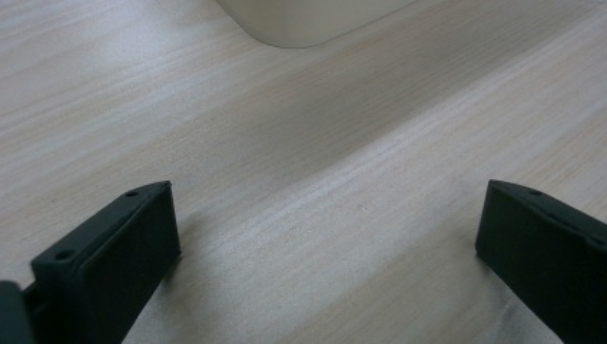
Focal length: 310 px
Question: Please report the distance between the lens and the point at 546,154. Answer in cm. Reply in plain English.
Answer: About 11.7 cm from the camera.

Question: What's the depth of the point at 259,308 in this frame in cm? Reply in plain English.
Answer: Somewhere near 9.0 cm.

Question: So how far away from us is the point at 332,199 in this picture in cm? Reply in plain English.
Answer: Around 10.6 cm.

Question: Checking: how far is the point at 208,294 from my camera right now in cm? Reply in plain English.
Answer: Maybe 9.2 cm.

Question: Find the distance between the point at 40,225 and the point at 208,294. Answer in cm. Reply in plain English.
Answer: Around 6.1 cm.

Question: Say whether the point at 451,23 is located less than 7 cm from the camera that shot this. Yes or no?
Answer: No

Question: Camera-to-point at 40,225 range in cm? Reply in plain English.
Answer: 10.0 cm, roughly.

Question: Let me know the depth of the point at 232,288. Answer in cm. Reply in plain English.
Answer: The camera is 9.2 cm from the point at 232,288.

